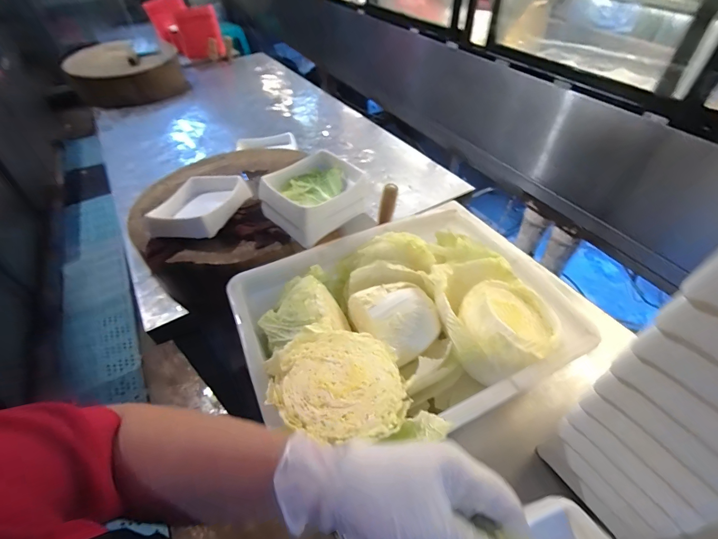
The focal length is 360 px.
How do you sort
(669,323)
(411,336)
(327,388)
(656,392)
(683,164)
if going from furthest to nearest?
(683,164) → (411,336) → (327,388) → (656,392) → (669,323)

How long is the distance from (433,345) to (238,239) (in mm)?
358

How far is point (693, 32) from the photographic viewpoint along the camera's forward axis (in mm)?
745

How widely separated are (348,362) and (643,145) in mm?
1705

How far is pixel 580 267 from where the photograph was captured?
61.57 inches

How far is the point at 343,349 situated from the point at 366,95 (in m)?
2.611

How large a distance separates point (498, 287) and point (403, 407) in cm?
23.3

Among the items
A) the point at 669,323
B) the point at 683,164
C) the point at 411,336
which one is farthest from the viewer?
the point at 683,164

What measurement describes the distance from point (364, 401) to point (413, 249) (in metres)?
0.266

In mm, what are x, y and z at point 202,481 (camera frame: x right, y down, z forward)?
(-113, 153, 259)

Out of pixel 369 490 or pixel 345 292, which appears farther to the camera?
pixel 345 292

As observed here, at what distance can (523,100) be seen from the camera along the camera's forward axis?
1.466m

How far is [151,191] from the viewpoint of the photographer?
738mm

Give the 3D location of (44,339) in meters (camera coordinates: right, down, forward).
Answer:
(-1.219, 0.271, 1.393)

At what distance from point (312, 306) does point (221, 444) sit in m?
0.232

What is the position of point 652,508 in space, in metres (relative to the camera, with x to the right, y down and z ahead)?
(0.287, 0.233, 0.351)

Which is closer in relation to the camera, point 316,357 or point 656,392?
point 656,392

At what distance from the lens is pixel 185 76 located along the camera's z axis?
5.131 feet

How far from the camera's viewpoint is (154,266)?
60.6 cm

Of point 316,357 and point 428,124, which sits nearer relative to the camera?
point 316,357

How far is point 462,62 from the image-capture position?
1344 mm

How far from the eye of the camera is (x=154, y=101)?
1357 mm

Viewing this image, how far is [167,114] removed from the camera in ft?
4.203
